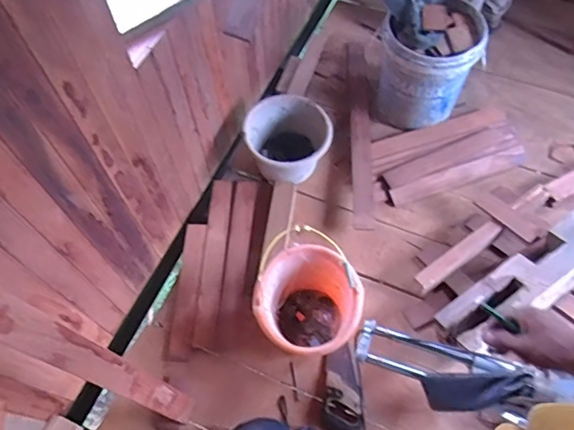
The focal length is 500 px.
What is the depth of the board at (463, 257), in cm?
145.3
